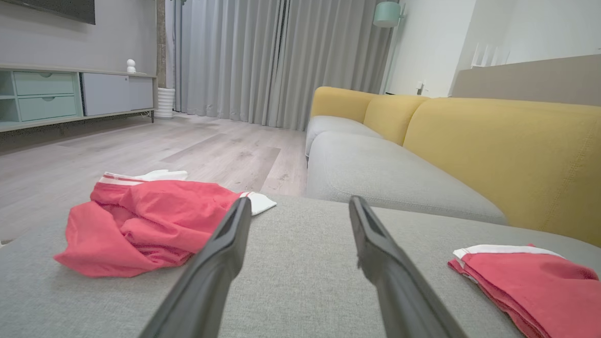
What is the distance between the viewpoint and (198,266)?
0.223 feet

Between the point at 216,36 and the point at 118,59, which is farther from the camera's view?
the point at 216,36

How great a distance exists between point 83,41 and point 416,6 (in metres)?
3.31

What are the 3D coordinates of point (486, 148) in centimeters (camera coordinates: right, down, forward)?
(69.6, -7.7, 92.8)

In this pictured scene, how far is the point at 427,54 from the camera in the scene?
7.510 ft

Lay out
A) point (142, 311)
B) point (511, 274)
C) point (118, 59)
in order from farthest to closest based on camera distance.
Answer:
point (118, 59) > point (511, 274) > point (142, 311)

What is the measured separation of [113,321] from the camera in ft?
0.64

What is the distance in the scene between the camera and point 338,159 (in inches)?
37.57

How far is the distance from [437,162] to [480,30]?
116.9 cm

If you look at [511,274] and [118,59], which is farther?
[118,59]

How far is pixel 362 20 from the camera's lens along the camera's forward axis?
3.49 metres

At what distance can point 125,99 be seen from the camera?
2.30 m

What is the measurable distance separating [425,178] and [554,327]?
2.201 feet

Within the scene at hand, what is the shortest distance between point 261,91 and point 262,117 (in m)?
0.38

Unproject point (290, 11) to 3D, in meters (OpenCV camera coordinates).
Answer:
(-0.131, -2.140, 3.481)

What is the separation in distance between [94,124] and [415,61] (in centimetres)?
320.7

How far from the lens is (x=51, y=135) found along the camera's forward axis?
72.01 inches

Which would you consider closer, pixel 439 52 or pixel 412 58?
pixel 439 52

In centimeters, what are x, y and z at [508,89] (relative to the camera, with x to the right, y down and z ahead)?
(108.4, -41.6, 129.6)

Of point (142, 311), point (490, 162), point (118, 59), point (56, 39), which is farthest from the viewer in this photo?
point (118, 59)

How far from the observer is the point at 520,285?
254mm

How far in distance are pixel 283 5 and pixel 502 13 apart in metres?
2.65

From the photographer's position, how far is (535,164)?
28.11 inches
